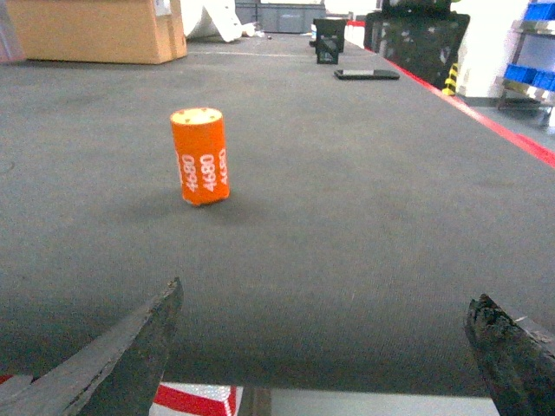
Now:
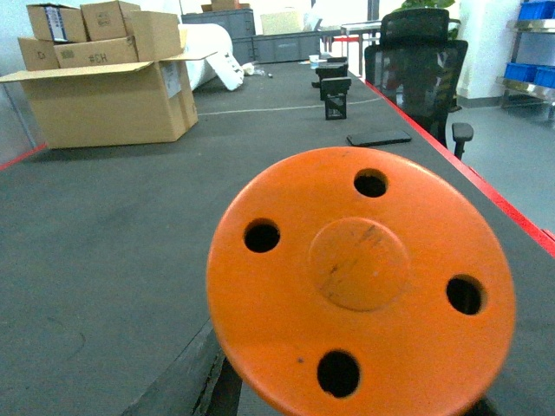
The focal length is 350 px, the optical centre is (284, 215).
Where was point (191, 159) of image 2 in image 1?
[171, 74]
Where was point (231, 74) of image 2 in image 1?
[230, 27]
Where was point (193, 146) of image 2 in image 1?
[177, 68]
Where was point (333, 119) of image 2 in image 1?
[324, 63]
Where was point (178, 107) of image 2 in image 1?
[165, 29]
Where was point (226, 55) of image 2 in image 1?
[226, 7]
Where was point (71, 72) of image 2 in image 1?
out of view
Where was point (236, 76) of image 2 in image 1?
[234, 29]
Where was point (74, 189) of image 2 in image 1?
[41, 82]
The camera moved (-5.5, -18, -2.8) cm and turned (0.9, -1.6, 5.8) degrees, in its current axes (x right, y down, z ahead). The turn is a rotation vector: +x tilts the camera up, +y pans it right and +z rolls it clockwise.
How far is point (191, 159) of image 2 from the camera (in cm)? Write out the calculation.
Match in image 1: (171, 74)
Lens distortion: small
Corrected for the turn = (171, 74) rotated by (-0.9, 1.6, -5.8) degrees = (169, 93)
Shift in y = 93 − 159 = -66 px
Pixels from centre = 93 − 215 = -122 px
Depth = (focal length × move down − pixels from centre × move ahead) / shift = (350 × (-18) − (-122) × (-2.8)) / (-66) = (-6300 − 341.6) / (-66) = -6641.6 / (-66) = 100.6 cm
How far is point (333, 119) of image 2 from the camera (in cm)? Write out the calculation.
Match in image 1: (324, 63)
Lens distortion: small
Corrected for the turn = (324, 63) rotated by (-0.9, 1.6, -5.8) degrees = (318, 65)
Shift in y = 65 − 119 = -54 px
Pixels from centre = 65 − 215 = -150 px
Depth = (focal length × move down − pixels from centre × move ahead) / shift = (350 × (-18) − (-150) × (-2.8)) / (-54) = (-6300 − 420) / (-54) = -6720 / (-54) = 124.4 cm
